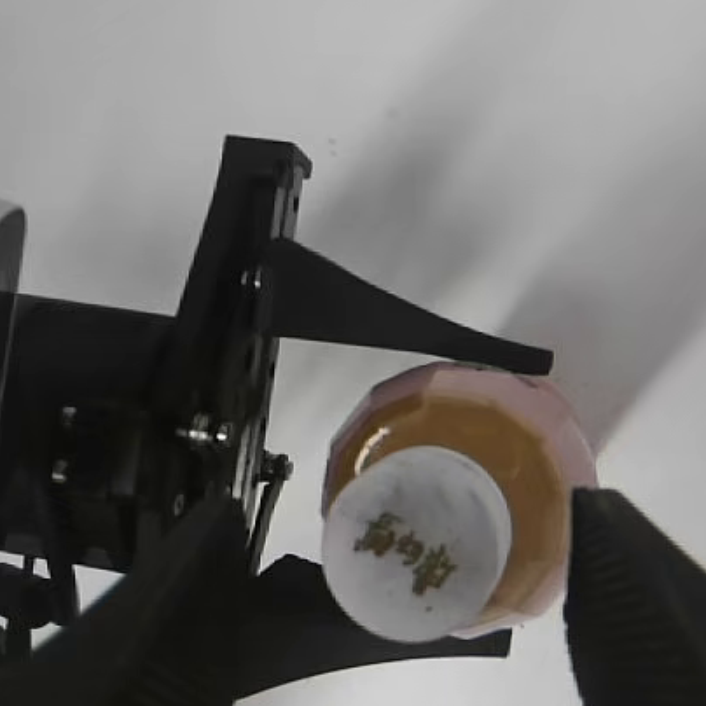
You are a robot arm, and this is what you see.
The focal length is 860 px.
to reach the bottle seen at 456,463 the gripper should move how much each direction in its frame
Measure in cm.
right by 1, then up by 0, then forward by 2
